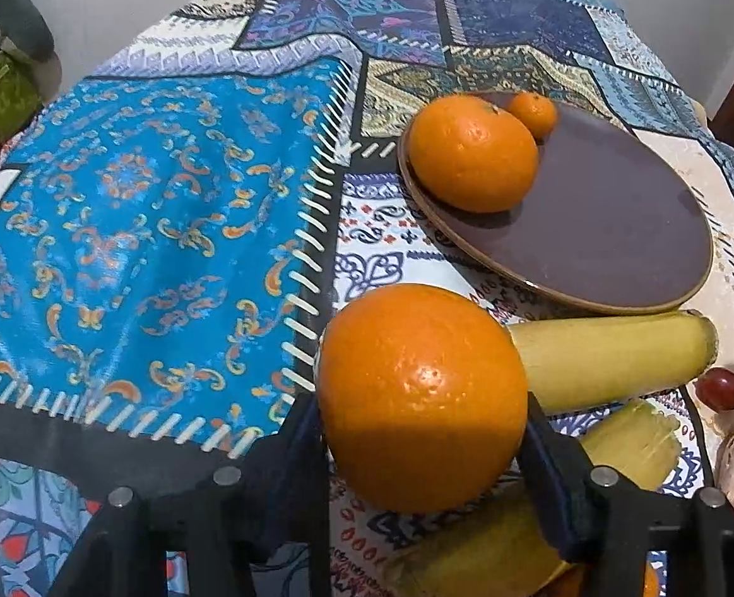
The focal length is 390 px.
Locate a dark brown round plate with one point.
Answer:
(625,229)

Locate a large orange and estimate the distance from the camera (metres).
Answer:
[421,395], 0.085 metres

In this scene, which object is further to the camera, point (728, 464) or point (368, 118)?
point (368, 118)

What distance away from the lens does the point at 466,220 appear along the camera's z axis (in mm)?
171

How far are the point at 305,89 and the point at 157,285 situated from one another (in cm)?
15.8

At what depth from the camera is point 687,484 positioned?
11.1 centimetres

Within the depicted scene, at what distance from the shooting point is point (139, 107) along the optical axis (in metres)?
0.209

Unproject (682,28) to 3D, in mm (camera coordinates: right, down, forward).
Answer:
(1339, -1228, 960)

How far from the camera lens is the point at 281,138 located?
21.3 cm

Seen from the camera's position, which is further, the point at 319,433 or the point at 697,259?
the point at 697,259

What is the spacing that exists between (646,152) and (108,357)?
341 mm

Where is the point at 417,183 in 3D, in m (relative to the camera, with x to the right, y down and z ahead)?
(0.023, -0.055, 0.178)

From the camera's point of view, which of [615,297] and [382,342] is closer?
[382,342]

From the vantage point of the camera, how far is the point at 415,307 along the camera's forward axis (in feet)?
0.318

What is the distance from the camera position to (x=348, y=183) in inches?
7.62

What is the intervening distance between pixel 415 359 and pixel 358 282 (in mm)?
77

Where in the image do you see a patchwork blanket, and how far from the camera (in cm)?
(152, 247), 15.9 cm

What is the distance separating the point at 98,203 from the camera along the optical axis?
0.165m

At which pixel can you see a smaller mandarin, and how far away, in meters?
(533, 112), 0.215 meters

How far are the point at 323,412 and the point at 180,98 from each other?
9.47 inches

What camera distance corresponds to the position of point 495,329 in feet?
0.322
